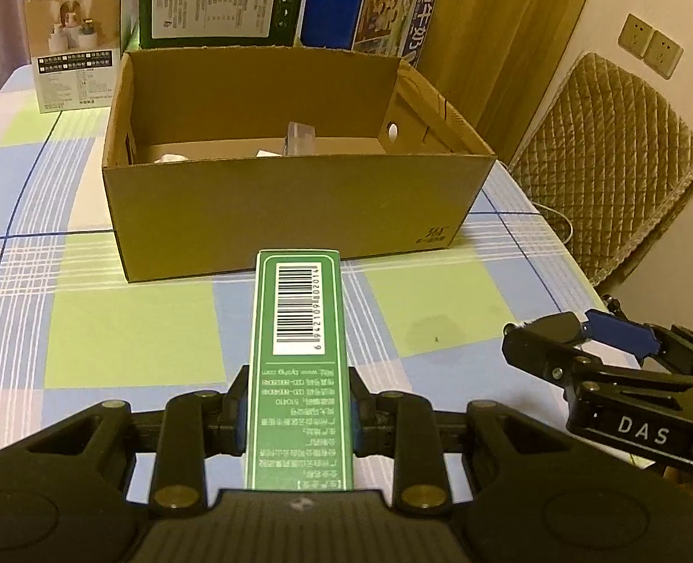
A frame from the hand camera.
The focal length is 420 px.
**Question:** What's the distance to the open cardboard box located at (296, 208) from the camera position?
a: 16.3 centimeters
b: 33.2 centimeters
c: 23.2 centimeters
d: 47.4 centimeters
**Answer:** b

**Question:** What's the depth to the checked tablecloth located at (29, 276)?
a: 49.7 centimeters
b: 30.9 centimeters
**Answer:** b

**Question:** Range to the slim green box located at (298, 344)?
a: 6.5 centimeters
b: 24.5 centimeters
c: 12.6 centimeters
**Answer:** c

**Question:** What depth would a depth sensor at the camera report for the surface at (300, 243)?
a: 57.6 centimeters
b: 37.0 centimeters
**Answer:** b

